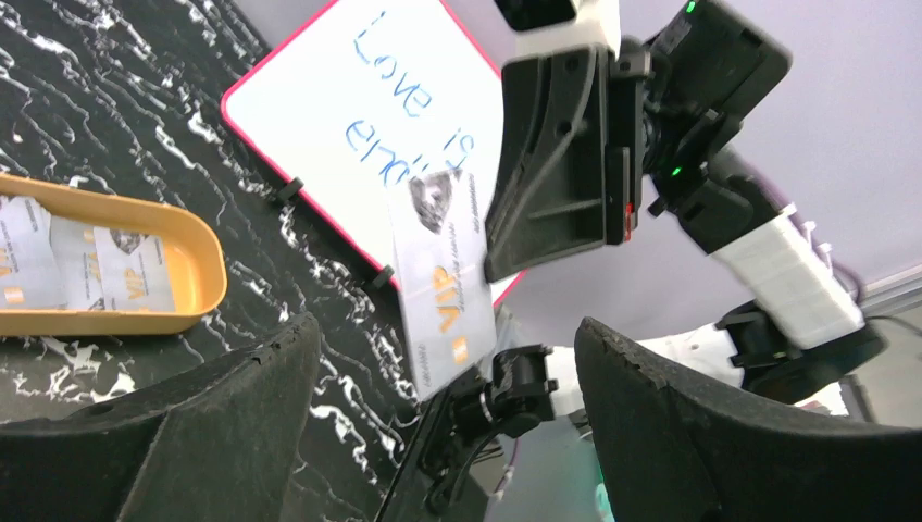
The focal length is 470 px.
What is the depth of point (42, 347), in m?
0.315
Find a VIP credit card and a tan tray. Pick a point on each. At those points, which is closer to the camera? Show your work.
VIP credit card: pixel (436, 223), depth ≈ 18.2 cm
Tan tray: pixel (97, 209), depth ≈ 35.9 cm
Depths: 18.2 < 35.9
Closer: VIP credit card
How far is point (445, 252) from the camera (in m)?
0.187
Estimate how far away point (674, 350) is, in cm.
49.2
